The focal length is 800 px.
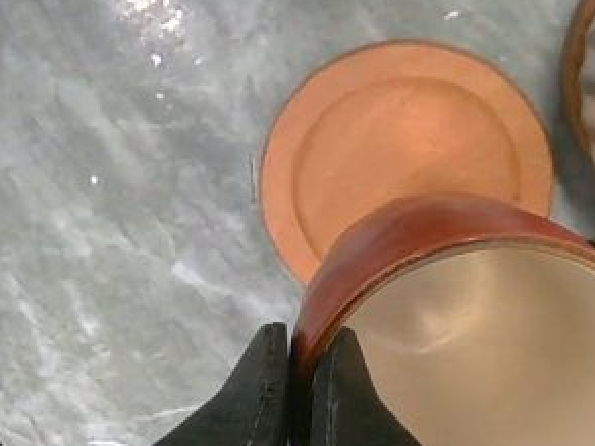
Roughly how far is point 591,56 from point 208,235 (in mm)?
130

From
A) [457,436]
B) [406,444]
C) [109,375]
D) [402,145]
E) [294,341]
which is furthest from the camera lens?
[109,375]

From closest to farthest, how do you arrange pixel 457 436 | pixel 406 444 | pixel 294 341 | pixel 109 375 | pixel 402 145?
pixel 406 444
pixel 294 341
pixel 457 436
pixel 402 145
pixel 109 375

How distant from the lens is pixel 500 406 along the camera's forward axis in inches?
6.49

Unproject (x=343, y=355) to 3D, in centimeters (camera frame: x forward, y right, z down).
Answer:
(12.4, 0.7, 2.1)

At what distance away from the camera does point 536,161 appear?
0.240m

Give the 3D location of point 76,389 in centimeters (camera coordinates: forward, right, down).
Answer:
(28.5, -7.8, 5.9)

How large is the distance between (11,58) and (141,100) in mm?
42

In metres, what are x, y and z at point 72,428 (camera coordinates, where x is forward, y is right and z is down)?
(0.290, -0.081, 0.074)

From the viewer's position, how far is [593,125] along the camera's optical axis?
0.196 meters

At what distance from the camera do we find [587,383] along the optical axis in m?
0.154

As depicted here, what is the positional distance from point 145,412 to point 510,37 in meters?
0.176

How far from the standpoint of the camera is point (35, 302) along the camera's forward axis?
27.6 centimetres

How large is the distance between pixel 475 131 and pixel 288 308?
0.278ft

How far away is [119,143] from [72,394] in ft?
0.306

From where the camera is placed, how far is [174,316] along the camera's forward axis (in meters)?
0.273

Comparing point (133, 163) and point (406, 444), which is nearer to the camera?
point (406, 444)

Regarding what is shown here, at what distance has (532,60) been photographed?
0.779 ft

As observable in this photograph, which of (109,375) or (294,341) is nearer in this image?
(294,341)

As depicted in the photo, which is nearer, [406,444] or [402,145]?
[406,444]

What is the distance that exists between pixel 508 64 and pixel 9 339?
190mm

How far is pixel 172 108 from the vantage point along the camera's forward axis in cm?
25.1

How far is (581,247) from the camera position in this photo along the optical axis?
0.442ft
